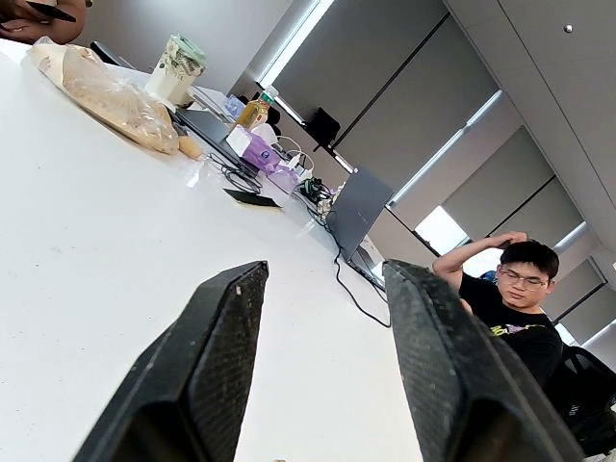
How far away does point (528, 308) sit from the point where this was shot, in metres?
0.968 m
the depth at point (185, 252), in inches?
12.6 in
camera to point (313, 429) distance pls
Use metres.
0.265 m
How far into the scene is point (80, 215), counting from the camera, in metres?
0.254 m
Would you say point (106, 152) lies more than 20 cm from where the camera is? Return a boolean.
true
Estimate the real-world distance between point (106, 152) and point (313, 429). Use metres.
0.393 m
